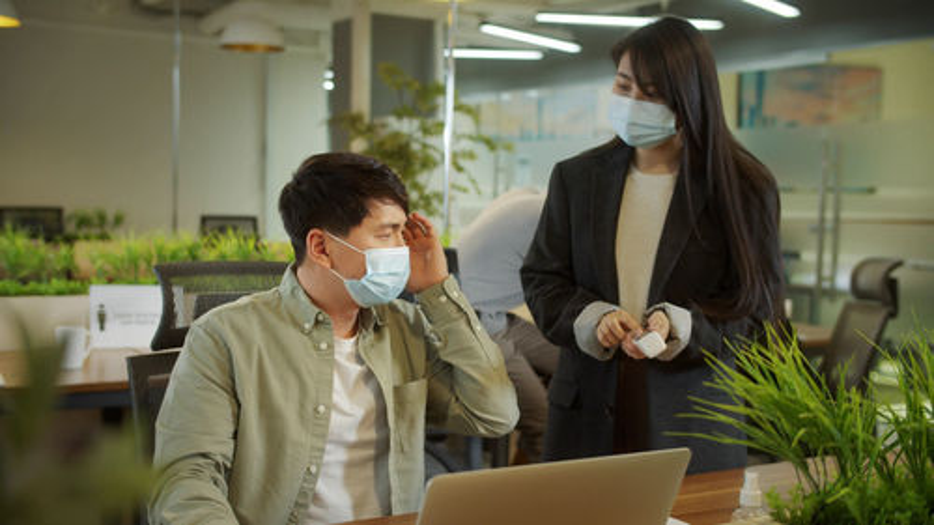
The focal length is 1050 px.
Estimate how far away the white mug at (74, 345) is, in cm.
302.9
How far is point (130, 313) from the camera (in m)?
3.54
